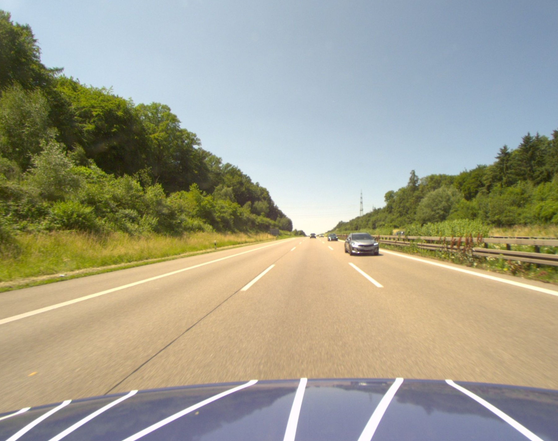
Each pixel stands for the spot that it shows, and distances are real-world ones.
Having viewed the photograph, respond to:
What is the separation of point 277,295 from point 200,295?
2176 mm

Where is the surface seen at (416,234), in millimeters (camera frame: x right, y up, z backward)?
(9340, -981, -18256)

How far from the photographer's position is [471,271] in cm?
1013

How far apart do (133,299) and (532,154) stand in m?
94.5

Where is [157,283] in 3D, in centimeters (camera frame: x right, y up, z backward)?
(-423, -226, -1035)

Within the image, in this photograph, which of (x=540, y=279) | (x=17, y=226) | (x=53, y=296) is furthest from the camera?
(x=17, y=226)

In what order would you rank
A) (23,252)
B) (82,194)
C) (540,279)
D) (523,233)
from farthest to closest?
(523,233)
(82,194)
(23,252)
(540,279)

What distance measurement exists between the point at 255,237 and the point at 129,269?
4723 centimetres

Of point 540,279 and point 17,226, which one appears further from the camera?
point 17,226

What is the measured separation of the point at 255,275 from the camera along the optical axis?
37.4ft

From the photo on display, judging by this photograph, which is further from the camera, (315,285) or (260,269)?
(260,269)

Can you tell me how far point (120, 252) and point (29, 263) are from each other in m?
5.25

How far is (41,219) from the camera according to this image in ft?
60.0

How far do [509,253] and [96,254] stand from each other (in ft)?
67.5

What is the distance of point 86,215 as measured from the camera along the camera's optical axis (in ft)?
65.2

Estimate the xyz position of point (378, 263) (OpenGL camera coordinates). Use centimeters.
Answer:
(514, -220, -1392)

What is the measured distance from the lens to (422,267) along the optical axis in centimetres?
1150

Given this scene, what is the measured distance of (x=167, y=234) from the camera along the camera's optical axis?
1171 inches

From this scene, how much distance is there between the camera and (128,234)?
71.4ft

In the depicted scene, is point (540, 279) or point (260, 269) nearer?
point (540, 279)

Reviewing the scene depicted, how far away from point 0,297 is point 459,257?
52.9 ft

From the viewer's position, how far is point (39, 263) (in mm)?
14000

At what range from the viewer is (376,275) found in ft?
33.0
